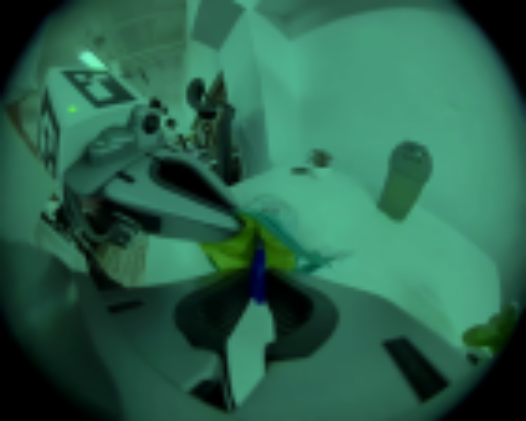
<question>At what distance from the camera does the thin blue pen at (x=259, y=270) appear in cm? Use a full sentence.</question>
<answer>Measured from the camera, the thin blue pen at (x=259, y=270) is 10.9 cm away.</answer>
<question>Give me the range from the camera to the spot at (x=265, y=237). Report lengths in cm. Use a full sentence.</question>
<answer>The spot at (x=265, y=237) lies at roughly 11.2 cm from the camera.</answer>
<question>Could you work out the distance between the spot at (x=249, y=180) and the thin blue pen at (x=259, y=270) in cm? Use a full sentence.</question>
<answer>The estimated distance from the thin blue pen at (x=259, y=270) to the spot at (x=249, y=180) is 37.1 cm.</answer>
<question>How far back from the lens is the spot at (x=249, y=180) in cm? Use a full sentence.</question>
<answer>The distance from the camera to the spot at (x=249, y=180) comes out to 44.3 cm.</answer>
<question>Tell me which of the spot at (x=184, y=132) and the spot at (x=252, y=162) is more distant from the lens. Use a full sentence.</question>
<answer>Between the spot at (x=184, y=132) and the spot at (x=252, y=162), the more distant from the lens is the spot at (x=184, y=132).</answer>
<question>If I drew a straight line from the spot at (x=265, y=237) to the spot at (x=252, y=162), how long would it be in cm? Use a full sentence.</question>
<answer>Measured point to point, the spot at (x=265, y=237) and the spot at (x=252, y=162) are 70.8 cm apart.</answer>
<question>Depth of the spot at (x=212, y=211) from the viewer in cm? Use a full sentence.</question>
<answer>The camera sees the spot at (x=212, y=211) at a depth of 8.8 cm.</answer>
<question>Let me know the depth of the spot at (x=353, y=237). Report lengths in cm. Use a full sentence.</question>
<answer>Relative to the camera, the spot at (x=353, y=237) sits at a depth of 18.7 cm.</answer>
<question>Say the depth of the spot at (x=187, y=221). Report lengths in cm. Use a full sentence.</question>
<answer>The distance between the lens and the spot at (x=187, y=221) is 7.2 cm.</answer>
